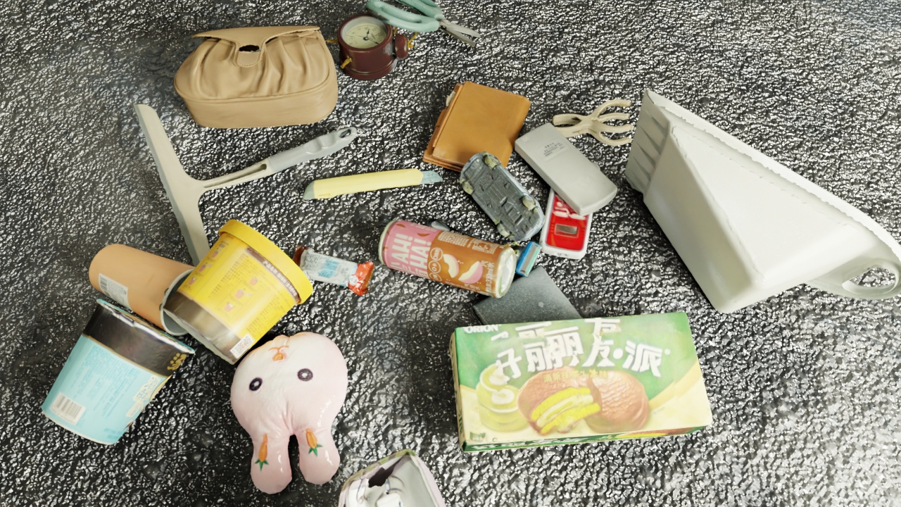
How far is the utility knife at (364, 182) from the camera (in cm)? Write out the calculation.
Opposite edges: (304, 192), (438, 173)
Actual size across the line of sight ≈ 17.0 cm
Size in pixels = sqrt((438 - 304)^2 + (192 - 173)^2) = 135 px
Focal length ≈ 650 px
Distance = focal length * actual size / size in pixels = 650 * 17.0 / 135 = 81.9 cm
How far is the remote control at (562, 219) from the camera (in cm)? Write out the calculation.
Opposite edges: (554, 190), (541, 251)
Actual size across the line of sight ≈ 7.5 cm
Size in pixels = sqrt((554 - 541)^2 + (251 - 190)^2) = 62 px
Distance = focal length * actual size / size in pixels = 650 * 7.5 / 62 = 78.6 cm
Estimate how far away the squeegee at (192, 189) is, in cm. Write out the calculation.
Opposite edges: (141, 130), (358, 131)
Actual size across the line of sight ≈ 27.6 cm
Size in pixels = sqrt((358 - 141)^2 + (131 - 130)^2) = 217 px
Distance = focal length * actual size / size in pixels = 650 * 27.6 / 217 = 82.7 cm
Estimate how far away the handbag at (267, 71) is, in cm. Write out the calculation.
Opposite edges: (173, 80), (336, 74)
Actual size across the line of sight ≈ 21.7 cm
Size in pixels = sqrt((336 - 173)^2 + (80 - 74)^2) = 163 px
Distance = focal length * actual size / size in pixels = 650 * 21.7 / 163 = 86.5 cm
